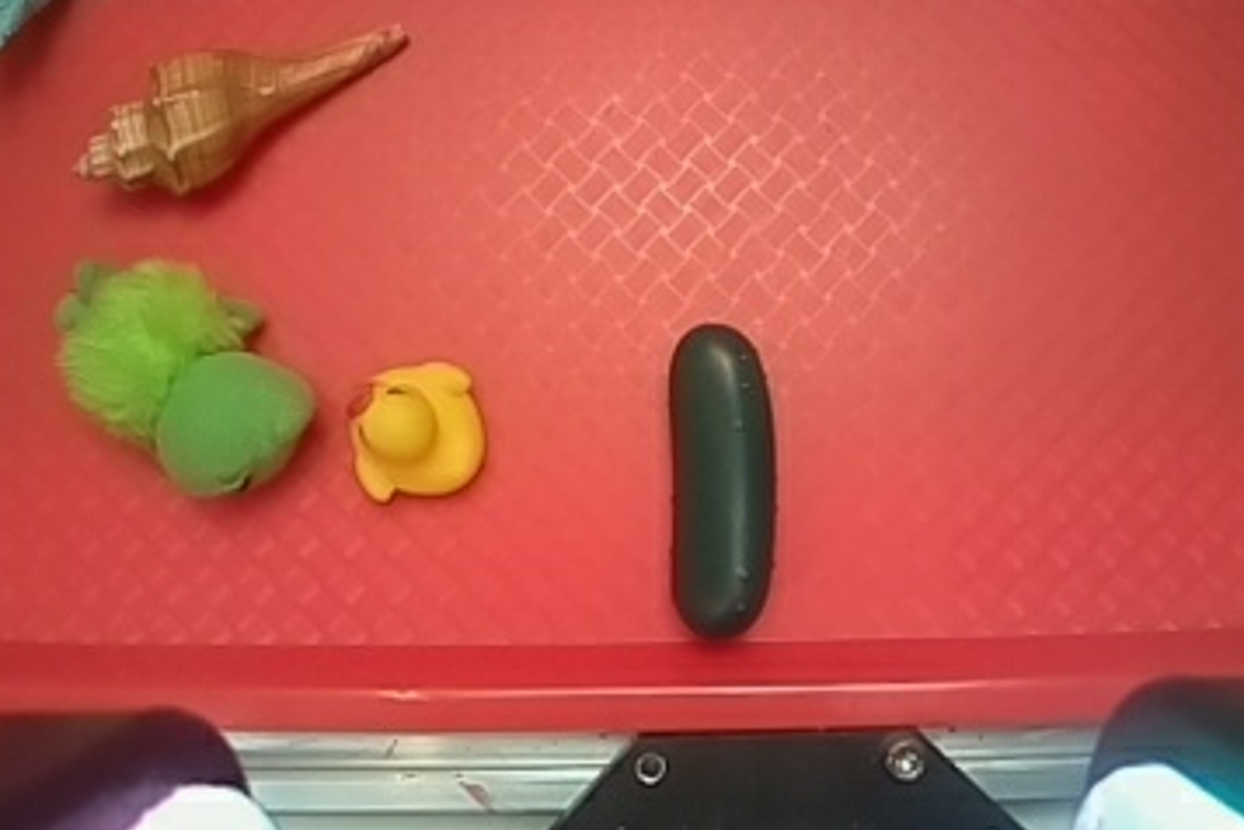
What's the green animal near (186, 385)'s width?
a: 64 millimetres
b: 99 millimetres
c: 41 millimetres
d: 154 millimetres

c: 41 millimetres

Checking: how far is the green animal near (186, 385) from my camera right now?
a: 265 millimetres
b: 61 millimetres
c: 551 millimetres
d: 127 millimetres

a: 265 millimetres

